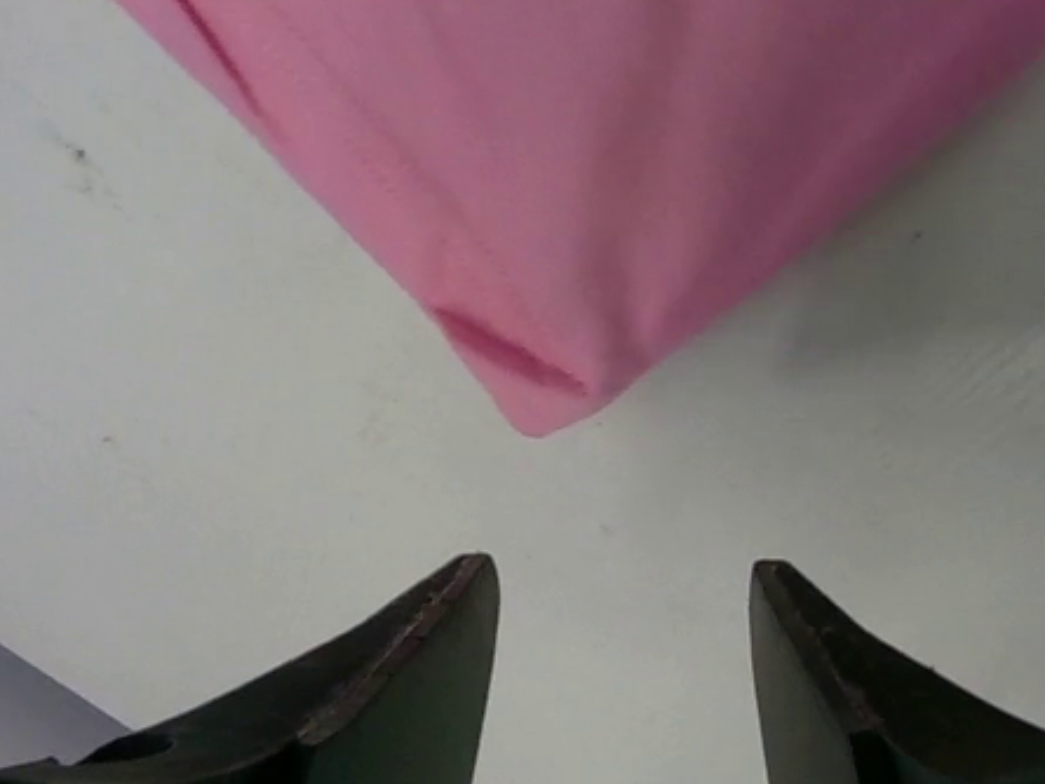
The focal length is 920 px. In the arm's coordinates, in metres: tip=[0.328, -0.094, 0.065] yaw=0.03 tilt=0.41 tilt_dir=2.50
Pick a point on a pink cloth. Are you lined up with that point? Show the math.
Pink cloth: at (576, 109)
Going straight down, the gripper lands at: (709, 418)
Gap right in the picture ≈ -0.024 m
Gap up in the picture ≈ 0.060 m
Picture right, in the arm's axes = (cos(yaw), sin(yaw)) = (cos(0.03), sin(0.03)) = (1.000, 0.030)
Picture up, in the arm's axes = (-sin(yaw), cos(yaw)) = (-0.030, 1.000)
Move = gap right × picture right + gap up × picture up = -0.024 × (1.000, 0.030) + 0.060 × (-0.030, 1.000) = (-0.026, 0.059) m
New position = tip + move = (0.328, -0.094) + (-0.026, 0.059) = (0.302, -0.035) m
Distance to move = √((-0.026)² + 0.059²) = 0.064 m
Lined up (within 0.02 m)? 0.064 ≥ 0.02, so no
